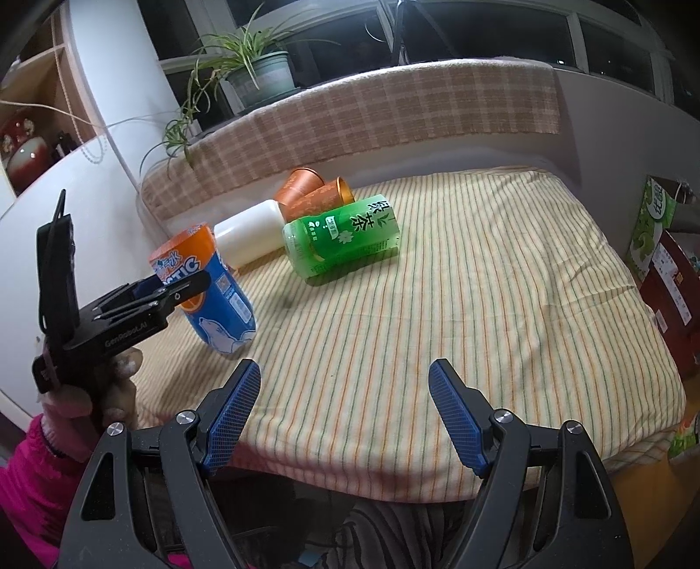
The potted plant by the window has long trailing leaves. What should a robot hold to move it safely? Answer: The pot, not the leaves
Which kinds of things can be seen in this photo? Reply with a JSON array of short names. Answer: ["striped tablecloth", "green container", "white container", "orange-brown cups", "blue and orange container", "black grippers", "potted plant", "checked cloth", "windows", "cardboard boxes", "red vase"]
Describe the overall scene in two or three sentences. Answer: A table covered with a striped cloth stands by windows that look dark outside, with several cups and containers lying or standing on it. A person in a pink sleeve holds a black gripper at the left, while another gripper's two fingers reach in from the bottom. A potted plant with long thin leaves sits by the windows.
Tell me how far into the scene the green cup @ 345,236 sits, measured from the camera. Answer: 26.9 centimetres
